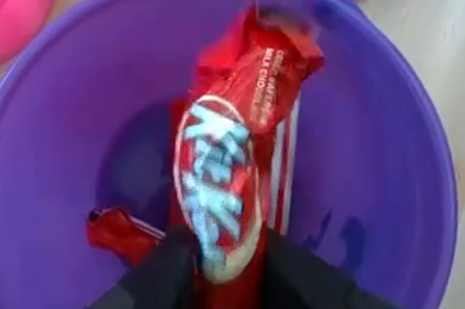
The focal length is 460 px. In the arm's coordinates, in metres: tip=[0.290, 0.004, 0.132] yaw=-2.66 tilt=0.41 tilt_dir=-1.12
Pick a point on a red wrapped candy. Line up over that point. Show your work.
Red wrapped candy: pixel (226, 169)
Spot straight below the gripper: (223, 245)
Offset right in the image ≈ -0.001 m
Offset up in the image ≈ 0.017 m
Image right, in the arm's axes = (cos(yaw), sin(yaw)) = (cos(-2.66), sin(-2.66)) = (-0.886, -0.463)
Image up, in the arm's axes = (-sin(yaw), cos(yaw)) = (0.463, -0.886)
Move = offset right × image right + offset up × image up = -0.001 × (-0.886, -0.463) + 0.017 × (0.463, -0.886) = (0.009, -0.015) m
Goal = tip + move = (0.290, 0.004) + (0.009, -0.015) = (0.299, -0.011) m
Distance to move = √(0.009² + (-0.015)²) = 0.017 m
Lined up already (within 0.02 m)? 0.017 < 0.02, so yes
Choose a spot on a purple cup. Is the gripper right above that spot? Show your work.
Purple cup: pixel (16, 120)
Spot straight below the gripper: (223, 245)
Offset right in the image ≈ -0.061 m
Offset up in the image ≈ 0.035 m
Image right, in the arm's axes = (cos(yaw), sin(yaw)) = (cos(-2.66), sin(-2.66)) = (-0.886, -0.463)
Image up, in the arm's axes = (-sin(yaw), cos(yaw)) = (0.463, -0.886)
Move = offset right × image right + offset up × image up = -0.061 × (-0.886, -0.463) + 0.035 × (0.463, -0.886) = (0.070, -0.003) m
Goal = tip + move = (0.290, 0.004) + (0.070, -0.003) = (0.360, 0.001) m
Distance to move = √(0.070² + (-0.003)²) = 0.070 m
Lined up (within 0.02 m)? 0.070 ≥ 0.02, so no
